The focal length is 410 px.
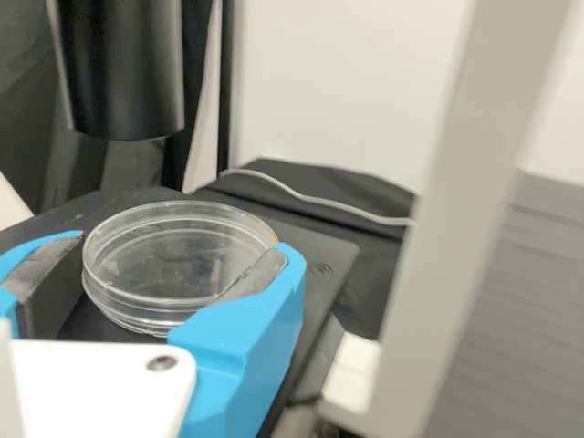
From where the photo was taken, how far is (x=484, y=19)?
103mm

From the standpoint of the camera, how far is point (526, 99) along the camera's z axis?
0.345 ft

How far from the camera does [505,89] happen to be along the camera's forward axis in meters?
0.106

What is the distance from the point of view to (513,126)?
10.8 cm

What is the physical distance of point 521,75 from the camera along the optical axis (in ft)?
0.341

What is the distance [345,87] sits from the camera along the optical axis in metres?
0.720

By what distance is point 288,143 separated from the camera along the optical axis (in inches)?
31.14
